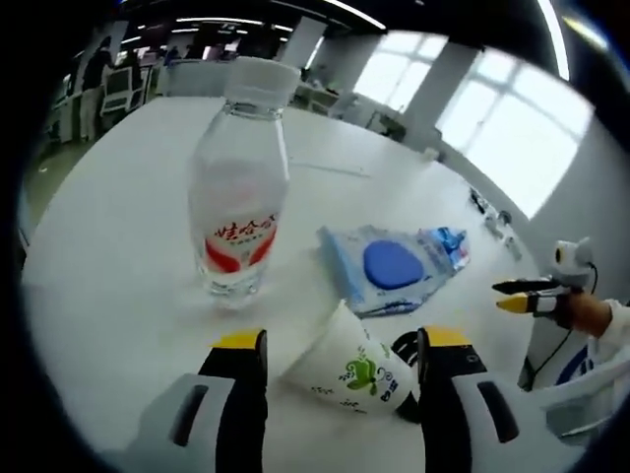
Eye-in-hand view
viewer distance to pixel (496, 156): 174 cm
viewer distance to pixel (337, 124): 83 cm
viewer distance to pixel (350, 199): 37 cm
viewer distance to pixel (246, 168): 8 cm
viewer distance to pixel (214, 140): 7 cm
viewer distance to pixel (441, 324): 25 cm
